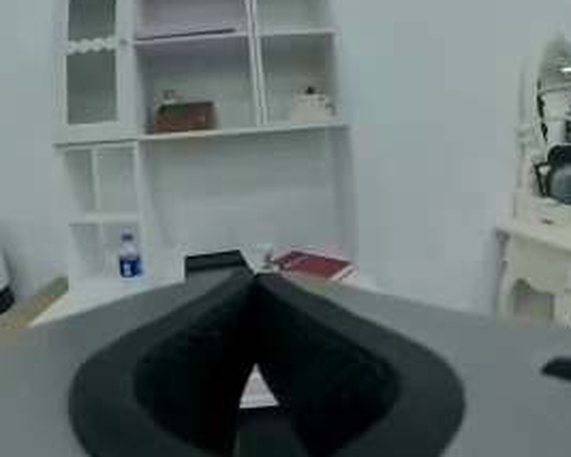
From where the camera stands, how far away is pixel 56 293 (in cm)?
113.7

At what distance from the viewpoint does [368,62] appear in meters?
1.202

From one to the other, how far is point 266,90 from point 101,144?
2.135ft

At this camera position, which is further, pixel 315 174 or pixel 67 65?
pixel 315 174

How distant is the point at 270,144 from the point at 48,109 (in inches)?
39.72

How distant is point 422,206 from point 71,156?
4.595 feet

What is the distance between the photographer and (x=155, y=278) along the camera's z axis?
107.8 cm

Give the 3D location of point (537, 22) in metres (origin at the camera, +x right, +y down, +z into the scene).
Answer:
(1.397, -0.963, 1.249)

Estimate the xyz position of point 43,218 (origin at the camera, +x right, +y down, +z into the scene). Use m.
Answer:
(-1.071, 0.024, 1.253)

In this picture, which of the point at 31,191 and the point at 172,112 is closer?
the point at 172,112

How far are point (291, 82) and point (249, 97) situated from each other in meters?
0.184

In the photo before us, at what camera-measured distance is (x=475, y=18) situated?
47.47 inches

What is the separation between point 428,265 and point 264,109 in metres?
1.015

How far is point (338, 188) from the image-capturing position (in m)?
1.250

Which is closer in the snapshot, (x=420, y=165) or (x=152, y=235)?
(x=152, y=235)

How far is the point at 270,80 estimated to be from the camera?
3.820 feet

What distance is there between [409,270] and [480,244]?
374 mm

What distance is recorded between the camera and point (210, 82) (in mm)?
1135

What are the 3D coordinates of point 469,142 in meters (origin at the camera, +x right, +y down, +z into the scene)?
(0.840, -0.342, 1.336)

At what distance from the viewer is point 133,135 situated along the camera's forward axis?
0.912m

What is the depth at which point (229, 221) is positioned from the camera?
131.9 centimetres
